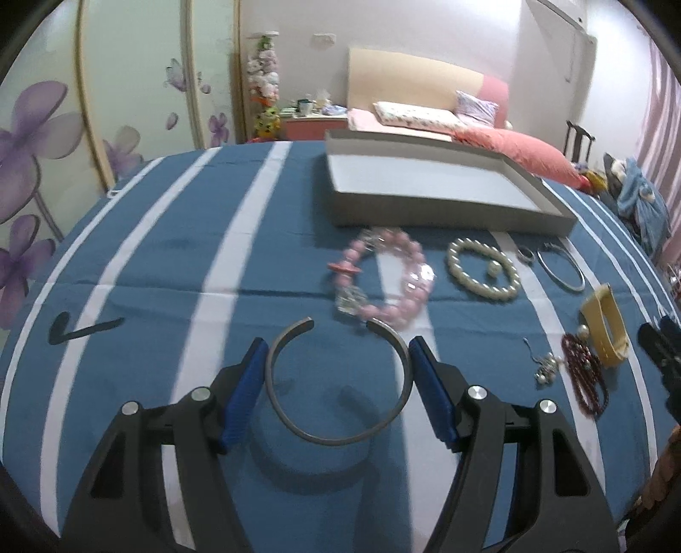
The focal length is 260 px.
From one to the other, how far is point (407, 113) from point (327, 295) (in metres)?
1.851

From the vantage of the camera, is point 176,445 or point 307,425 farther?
point 307,425

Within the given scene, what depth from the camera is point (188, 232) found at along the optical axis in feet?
0.723

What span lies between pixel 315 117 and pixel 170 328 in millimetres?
1885

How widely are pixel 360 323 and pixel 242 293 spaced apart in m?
0.083

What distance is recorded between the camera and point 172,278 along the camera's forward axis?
17.9 cm

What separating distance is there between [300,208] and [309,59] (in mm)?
2090

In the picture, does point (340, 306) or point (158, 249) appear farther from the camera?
point (158, 249)

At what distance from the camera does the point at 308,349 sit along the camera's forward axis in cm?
14.8

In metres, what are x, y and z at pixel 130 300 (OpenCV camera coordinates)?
(-0.168, 0.018, 0.160)

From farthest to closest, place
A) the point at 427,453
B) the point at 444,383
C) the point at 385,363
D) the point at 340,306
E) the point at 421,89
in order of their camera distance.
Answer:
1. the point at 421,89
2. the point at 340,306
3. the point at 385,363
4. the point at 427,453
5. the point at 444,383

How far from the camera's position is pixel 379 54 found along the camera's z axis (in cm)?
146.5

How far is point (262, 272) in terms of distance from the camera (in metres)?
0.189

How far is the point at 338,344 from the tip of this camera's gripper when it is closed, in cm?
2.1

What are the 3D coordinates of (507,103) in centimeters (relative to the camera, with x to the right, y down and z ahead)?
(153.2, -159.8, 162.2)

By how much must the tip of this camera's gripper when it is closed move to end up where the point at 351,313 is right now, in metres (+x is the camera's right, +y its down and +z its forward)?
(0.007, -0.012, 0.033)

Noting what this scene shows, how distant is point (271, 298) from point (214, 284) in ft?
0.158

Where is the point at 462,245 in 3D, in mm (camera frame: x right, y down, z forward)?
(110, -29, 215)

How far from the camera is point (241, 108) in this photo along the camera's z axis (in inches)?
67.42

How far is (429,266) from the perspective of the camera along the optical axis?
0.656 feet

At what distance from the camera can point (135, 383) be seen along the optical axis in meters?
0.117

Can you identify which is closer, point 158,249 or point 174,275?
point 174,275

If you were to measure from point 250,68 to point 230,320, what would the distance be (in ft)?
6.849

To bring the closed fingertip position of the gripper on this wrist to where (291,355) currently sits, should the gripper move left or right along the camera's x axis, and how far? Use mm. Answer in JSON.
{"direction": "left", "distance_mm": 27}

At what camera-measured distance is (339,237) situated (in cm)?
22.0

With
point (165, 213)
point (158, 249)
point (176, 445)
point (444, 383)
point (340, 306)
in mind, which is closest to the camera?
point (176, 445)

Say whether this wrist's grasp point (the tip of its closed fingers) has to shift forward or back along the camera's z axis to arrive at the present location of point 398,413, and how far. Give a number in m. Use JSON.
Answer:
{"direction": "back", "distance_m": 0.028}
